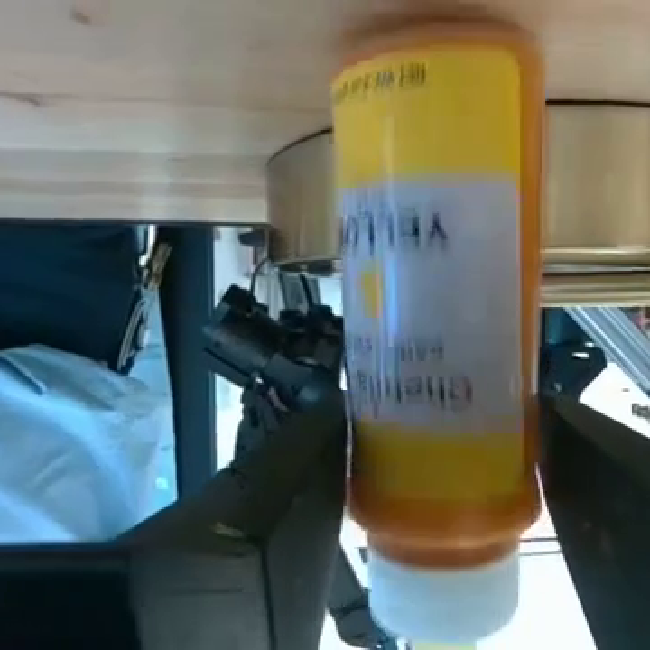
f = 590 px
Does a push to the left in the image carry the yellow bottle at x=434, y=271 toward or away from the big gold dome at x=636, y=181?
=> Away from.
If you average the pixel positions of the yellow bottle at x=434, y=271 and the big gold dome at x=636, y=181, is the result to the left or right of the yellow bottle at x=434, y=271?
=> Right.
